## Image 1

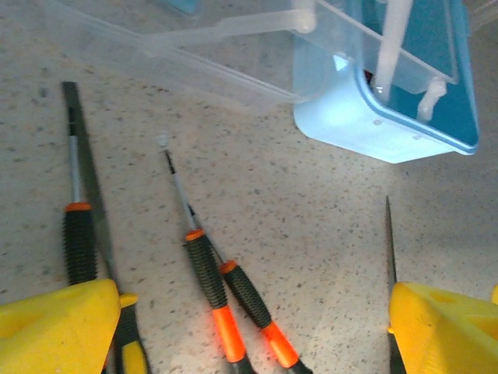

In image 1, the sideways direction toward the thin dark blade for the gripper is left.
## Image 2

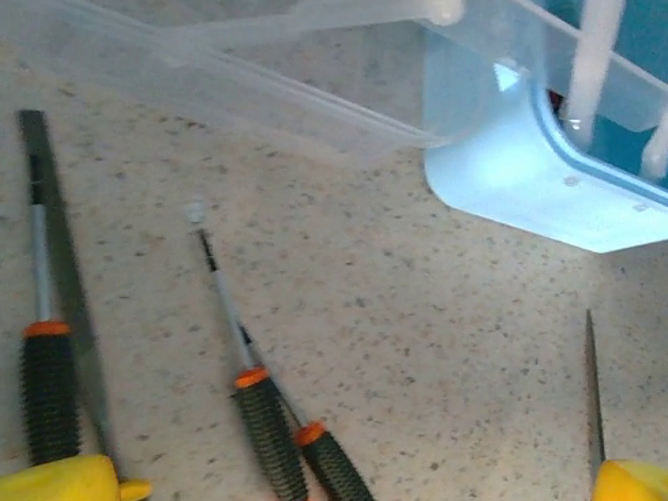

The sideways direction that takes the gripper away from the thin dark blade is right.
